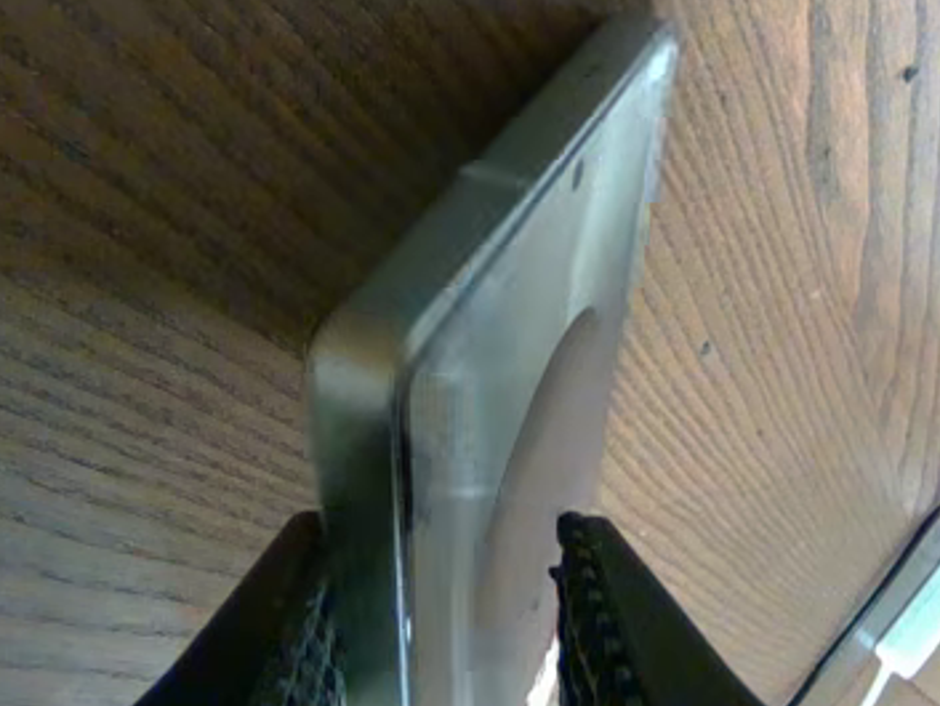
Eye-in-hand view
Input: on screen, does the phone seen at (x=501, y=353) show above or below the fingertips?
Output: In the image, the phone seen at (x=501, y=353) is above the fingertips.
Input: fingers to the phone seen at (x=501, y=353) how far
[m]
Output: Around 0.023 meters, I'd say.
